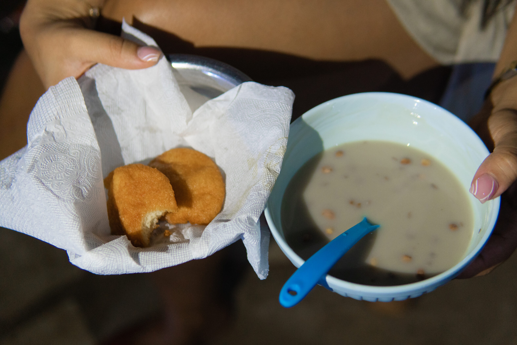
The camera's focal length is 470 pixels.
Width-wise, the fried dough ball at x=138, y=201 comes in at 0.051 metres.
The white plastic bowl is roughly 0.156 metres across.
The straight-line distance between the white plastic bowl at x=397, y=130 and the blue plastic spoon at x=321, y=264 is 0.142 metres.
